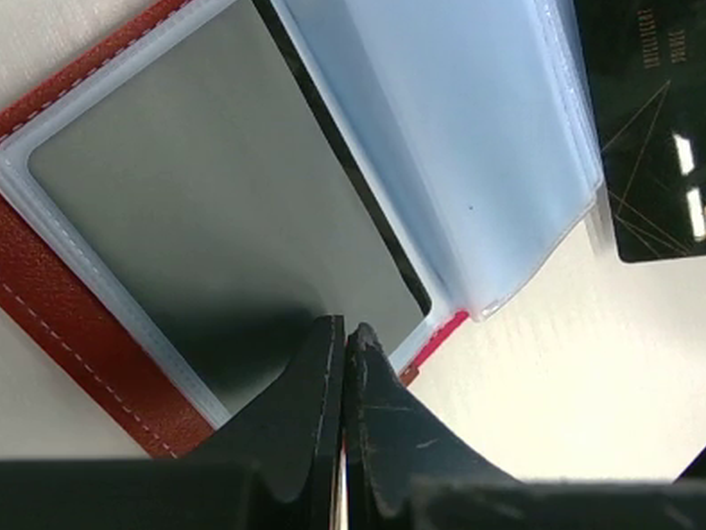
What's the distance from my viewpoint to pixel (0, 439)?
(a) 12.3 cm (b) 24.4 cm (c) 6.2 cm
(a) 12.3 cm
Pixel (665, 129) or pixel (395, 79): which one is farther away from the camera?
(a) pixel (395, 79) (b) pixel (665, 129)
(b) pixel (665, 129)
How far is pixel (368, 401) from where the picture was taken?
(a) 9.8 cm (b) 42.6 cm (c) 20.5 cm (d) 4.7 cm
(a) 9.8 cm
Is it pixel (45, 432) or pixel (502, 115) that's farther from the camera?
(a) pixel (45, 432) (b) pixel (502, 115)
(b) pixel (502, 115)
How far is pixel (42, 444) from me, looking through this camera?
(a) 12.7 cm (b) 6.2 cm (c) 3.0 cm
(a) 12.7 cm
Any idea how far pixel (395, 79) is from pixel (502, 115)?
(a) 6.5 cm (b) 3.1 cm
(b) 3.1 cm
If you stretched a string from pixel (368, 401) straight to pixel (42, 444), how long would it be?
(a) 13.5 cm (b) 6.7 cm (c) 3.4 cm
(b) 6.7 cm
